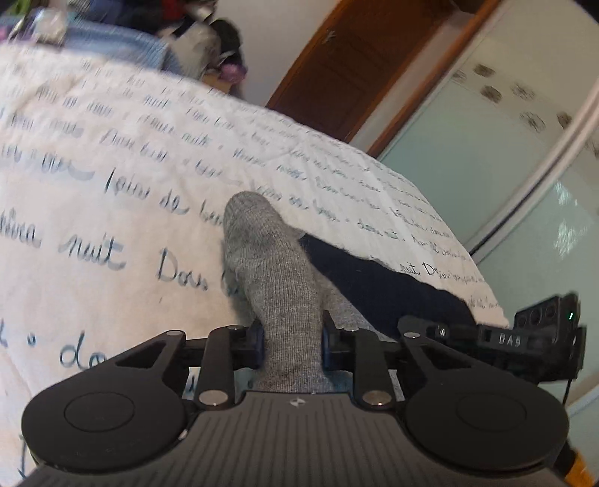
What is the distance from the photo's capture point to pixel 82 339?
4.00 inches

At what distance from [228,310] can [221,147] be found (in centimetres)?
21.0

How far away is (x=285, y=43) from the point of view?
1.758m

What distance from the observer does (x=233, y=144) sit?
0.319 meters

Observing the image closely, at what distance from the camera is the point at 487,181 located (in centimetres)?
89.1

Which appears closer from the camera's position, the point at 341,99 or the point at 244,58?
the point at 244,58

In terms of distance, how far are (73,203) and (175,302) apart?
10.1 cm

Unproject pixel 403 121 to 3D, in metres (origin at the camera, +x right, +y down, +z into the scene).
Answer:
(0.583, -0.699, 1.319)

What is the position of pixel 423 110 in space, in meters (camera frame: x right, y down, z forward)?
(0.675, -0.740, 1.229)

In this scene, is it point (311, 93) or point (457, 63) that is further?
point (311, 93)

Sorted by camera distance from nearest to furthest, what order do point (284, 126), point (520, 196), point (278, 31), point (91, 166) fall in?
point (91, 166), point (284, 126), point (520, 196), point (278, 31)

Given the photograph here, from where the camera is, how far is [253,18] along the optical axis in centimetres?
153.2

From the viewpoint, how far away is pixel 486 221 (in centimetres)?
88.0

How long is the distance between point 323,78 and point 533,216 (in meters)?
1.949

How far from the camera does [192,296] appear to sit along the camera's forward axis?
157 mm

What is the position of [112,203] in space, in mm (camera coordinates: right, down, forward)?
(-128, -32, 162)

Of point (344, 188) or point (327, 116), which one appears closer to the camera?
point (344, 188)

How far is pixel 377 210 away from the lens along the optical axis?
0.425 metres

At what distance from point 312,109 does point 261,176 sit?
222.8 centimetres

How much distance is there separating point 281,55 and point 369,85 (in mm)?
840

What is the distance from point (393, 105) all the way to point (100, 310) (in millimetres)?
2663

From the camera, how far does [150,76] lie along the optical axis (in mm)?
341

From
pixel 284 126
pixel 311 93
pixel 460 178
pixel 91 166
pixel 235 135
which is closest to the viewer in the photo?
pixel 91 166
